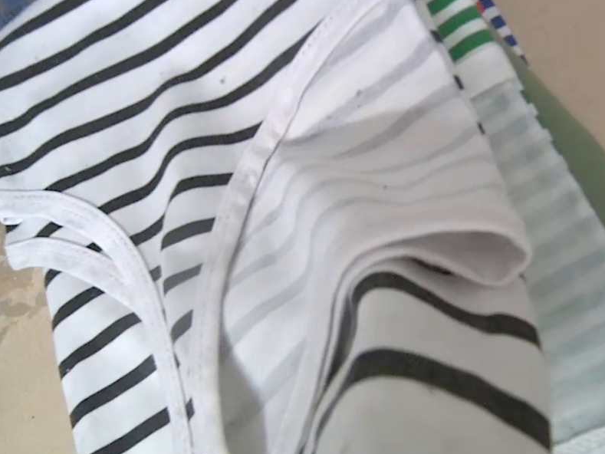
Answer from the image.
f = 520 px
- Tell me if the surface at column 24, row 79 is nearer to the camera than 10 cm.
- no
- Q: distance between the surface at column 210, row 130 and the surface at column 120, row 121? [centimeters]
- Looks like 4 cm.
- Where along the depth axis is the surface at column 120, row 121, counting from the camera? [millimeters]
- About 222 mm from the camera.
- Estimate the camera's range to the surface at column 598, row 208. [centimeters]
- Maybe 16 cm.
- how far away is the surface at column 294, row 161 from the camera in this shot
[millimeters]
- It's roughly 180 mm from the lens.
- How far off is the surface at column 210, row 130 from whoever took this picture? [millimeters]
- It's roughly 205 mm from the lens.
